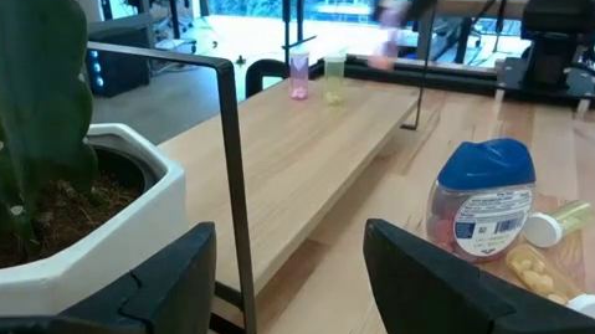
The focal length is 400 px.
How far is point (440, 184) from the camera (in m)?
0.298
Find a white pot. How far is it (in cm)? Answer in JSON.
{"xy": [37, 288], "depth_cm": 11.7}
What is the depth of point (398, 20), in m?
0.366
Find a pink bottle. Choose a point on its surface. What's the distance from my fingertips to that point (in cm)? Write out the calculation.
Where the fingertips would meet: at (289, 239), depth ≈ 11.0 cm
Pink bottle: at (299, 57), depth ≈ 51.5 cm
Forward = object depth - fingertip depth = 51.5 - 11.0 = 40.5 cm
Right of the fingertips ≈ 5.1 cm
Down from the fingertips ≈ -16.2 cm
Distance = √(forward² + right² + down²) = √(40.5² + 5.1² + (-16.2)²) = 43.9 cm
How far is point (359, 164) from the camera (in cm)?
37.1
